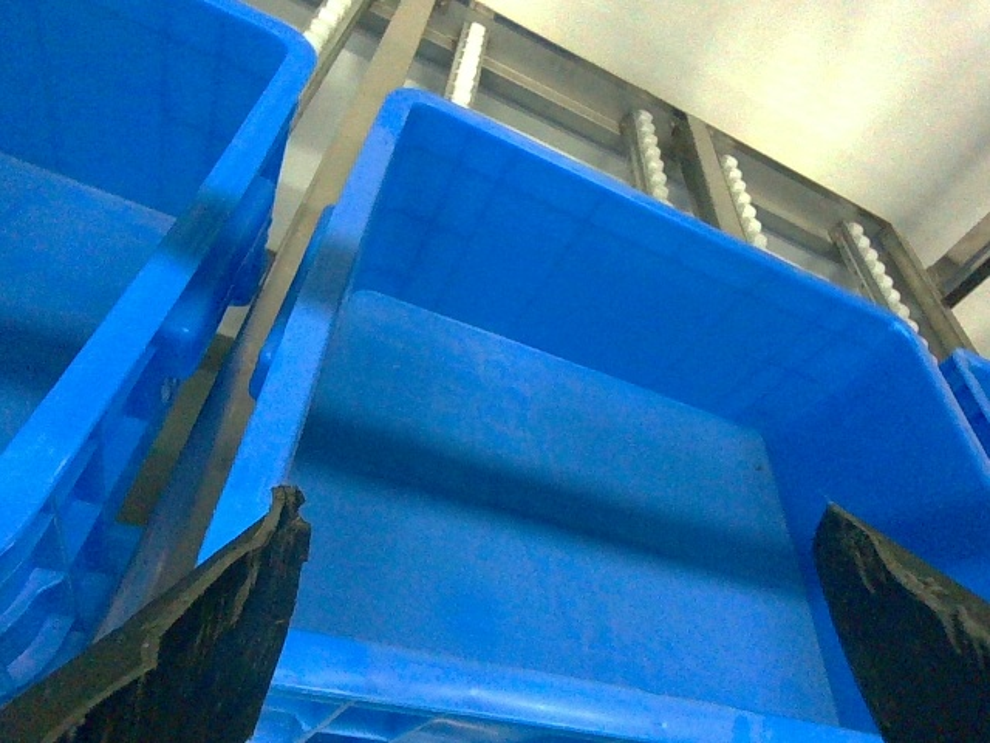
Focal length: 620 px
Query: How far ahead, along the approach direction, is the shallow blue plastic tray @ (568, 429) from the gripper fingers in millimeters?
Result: 325 mm
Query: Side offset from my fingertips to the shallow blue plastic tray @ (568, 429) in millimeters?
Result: 36 mm right
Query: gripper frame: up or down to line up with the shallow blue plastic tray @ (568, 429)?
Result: down
